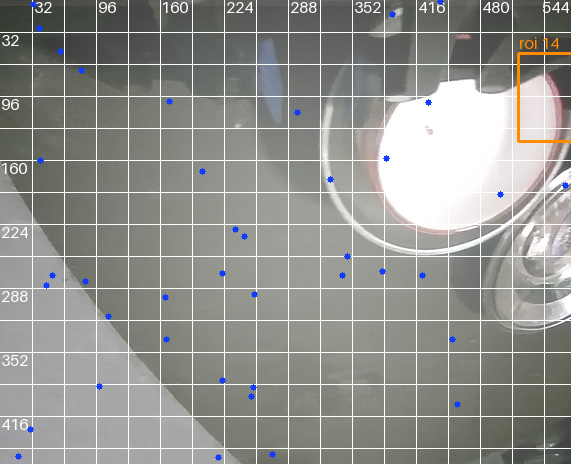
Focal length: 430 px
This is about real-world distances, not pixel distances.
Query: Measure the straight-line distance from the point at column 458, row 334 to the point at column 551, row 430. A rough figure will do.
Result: 165 centimeters
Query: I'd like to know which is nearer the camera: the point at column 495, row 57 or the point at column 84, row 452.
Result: the point at column 495, row 57
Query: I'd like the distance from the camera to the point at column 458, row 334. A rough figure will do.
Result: 34 centimeters
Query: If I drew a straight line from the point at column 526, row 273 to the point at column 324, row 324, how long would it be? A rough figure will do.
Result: 16 centimeters
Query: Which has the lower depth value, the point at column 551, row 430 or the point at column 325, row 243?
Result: the point at column 325, row 243
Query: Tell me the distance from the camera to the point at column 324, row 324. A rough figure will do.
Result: 30 centimeters
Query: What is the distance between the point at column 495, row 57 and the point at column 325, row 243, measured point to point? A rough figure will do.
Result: 20 centimeters
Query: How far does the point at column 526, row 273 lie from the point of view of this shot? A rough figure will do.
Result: 29 centimeters
